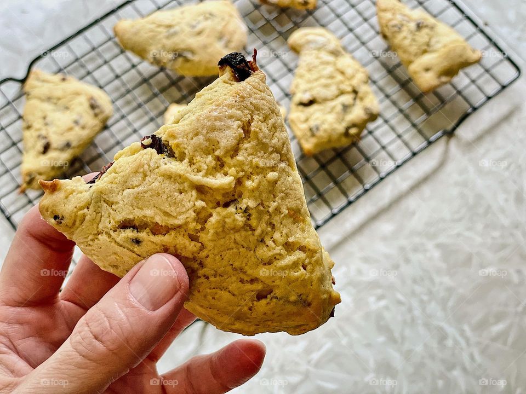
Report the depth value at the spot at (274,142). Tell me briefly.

Around 20.2cm.

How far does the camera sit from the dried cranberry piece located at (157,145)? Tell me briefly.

Approximately 19.7cm.

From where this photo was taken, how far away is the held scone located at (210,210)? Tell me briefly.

Somewhere near 19.6cm.

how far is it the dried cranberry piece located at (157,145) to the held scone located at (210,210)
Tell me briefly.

Somewhere around 2.2cm.

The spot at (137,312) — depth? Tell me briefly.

Roughly 19.2cm.

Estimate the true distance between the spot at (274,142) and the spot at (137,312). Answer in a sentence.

It comes to 5.8cm.

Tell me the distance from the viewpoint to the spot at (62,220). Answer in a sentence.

The depth is 19.8cm.

